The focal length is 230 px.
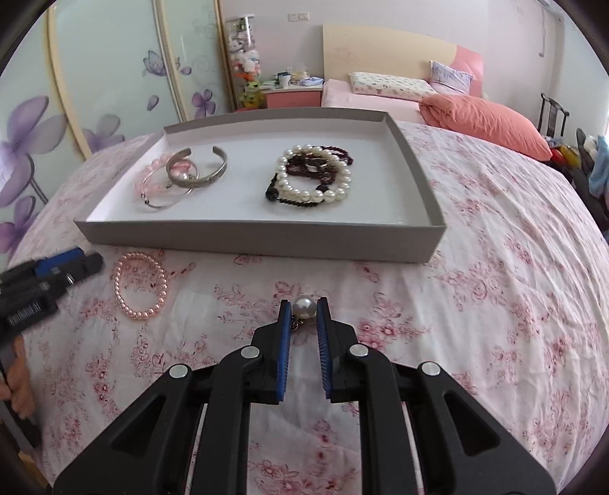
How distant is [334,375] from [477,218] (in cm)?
18.9

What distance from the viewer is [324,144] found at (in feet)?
0.811

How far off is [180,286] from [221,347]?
2.14 inches

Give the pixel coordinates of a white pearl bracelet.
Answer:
(316, 179)

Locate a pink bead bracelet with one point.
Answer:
(152,179)

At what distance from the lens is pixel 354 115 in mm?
254

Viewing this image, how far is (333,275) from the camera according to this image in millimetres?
143

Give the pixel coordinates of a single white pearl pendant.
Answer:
[303,307]

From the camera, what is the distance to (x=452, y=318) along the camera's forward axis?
0.382 feet

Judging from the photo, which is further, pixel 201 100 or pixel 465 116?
pixel 201 100

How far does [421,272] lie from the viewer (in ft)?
0.457

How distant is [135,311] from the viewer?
5.10 inches

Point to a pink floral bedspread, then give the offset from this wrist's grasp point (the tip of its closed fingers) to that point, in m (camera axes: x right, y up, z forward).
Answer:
(495, 267), offset (0.145, 0.021, 0.006)

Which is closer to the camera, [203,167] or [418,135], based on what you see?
[203,167]

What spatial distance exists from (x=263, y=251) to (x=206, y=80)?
6.357 feet

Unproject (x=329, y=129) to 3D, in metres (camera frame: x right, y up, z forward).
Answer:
(0.032, 0.146, 0.266)

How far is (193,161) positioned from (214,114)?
5.998 ft

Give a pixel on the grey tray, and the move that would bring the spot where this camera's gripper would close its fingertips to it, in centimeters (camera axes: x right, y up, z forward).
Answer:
(259,239), offset (-2.8, 4.1, 0.9)

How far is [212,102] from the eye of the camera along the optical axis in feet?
5.081

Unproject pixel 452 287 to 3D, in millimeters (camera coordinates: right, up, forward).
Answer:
(97, -26, 130)

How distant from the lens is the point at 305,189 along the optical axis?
7.71 inches

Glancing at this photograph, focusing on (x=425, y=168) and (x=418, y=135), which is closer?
(x=425, y=168)

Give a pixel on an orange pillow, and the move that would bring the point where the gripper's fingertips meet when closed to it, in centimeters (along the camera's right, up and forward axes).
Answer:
(483, 118), offset (81.5, 61.9, 57.6)
